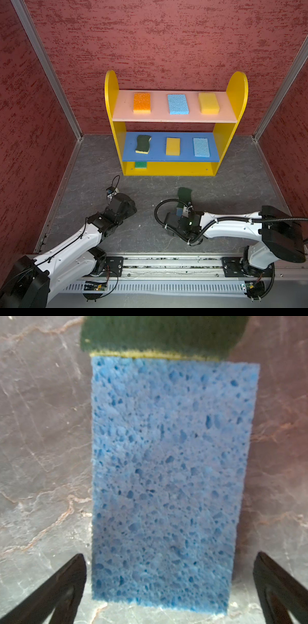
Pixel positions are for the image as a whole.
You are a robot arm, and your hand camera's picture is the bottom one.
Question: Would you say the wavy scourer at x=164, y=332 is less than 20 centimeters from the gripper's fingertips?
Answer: Yes.

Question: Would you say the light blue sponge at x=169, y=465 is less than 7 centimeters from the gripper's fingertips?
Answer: Yes.

